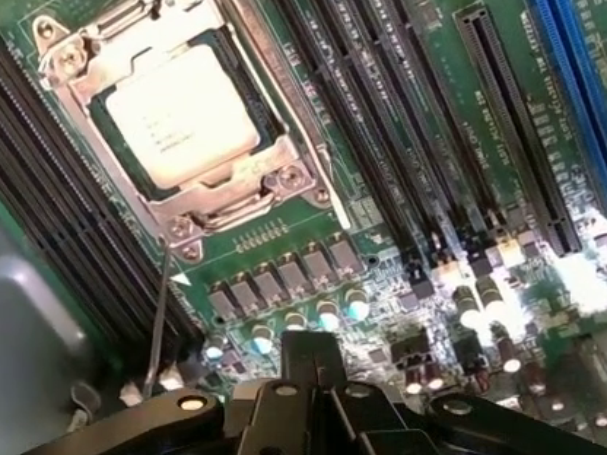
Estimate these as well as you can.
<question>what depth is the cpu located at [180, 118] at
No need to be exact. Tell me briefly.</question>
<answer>The distance from the camera to the cpu located at [180, 118] is 19 centimetres.</answer>
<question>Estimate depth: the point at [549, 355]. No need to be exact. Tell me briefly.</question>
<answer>Relative to the camera, the point at [549, 355] sits at a depth of 23 centimetres.</answer>
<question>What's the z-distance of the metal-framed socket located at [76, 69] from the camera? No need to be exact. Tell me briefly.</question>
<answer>In camera coordinates, the metal-framed socket located at [76, 69] has a depth of 18 centimetres.</answer>
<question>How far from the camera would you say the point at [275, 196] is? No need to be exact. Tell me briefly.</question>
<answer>The distance between the lens and the point at [275, 196] is 20 centimetres.</answer>
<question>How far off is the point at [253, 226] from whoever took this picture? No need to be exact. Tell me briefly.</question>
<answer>The point at [253, 226] lies at roughly 21 centimetres from the camera.</answer>
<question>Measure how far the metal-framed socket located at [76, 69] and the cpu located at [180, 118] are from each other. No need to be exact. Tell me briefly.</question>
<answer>From the metal-framed socket located at [76, 69] to the cpu located at [180, 118] it is 4 centimetres.</answer>
